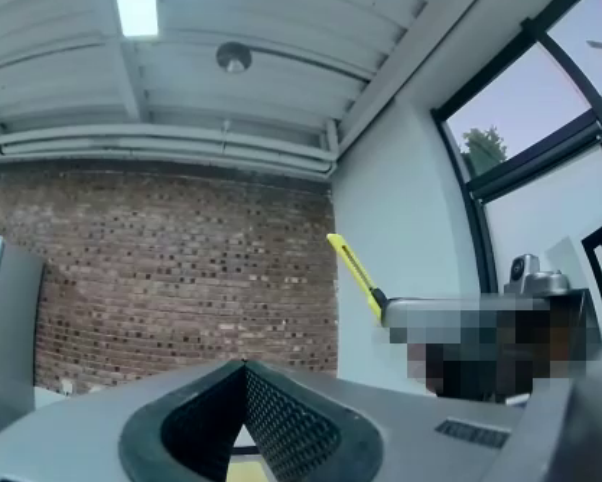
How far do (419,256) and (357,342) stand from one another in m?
0.837

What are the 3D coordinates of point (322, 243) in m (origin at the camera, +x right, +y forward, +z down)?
(0.203, 2.082, 0.020)

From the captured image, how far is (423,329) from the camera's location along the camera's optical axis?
0.447ft

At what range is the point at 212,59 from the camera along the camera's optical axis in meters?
1.206

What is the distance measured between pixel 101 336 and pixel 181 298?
702 millimetres

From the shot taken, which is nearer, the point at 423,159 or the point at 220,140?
the point at 423,159

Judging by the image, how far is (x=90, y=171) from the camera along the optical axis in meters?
1.336

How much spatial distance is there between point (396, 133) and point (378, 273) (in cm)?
99.8

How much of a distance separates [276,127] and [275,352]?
2.001 metres

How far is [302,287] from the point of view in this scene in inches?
73.60

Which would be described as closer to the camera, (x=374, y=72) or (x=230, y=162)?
(x=374, y=72)

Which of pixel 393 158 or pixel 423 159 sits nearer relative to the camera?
pixel 423 159

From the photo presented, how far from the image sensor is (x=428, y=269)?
1231mm

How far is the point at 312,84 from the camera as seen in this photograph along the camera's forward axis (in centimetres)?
154.5

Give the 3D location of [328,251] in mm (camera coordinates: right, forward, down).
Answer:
(257, 2082, 100)

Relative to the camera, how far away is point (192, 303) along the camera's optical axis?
1455 millimetres

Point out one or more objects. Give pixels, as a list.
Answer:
- knife (360,274)

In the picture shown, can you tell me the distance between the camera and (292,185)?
2.133m
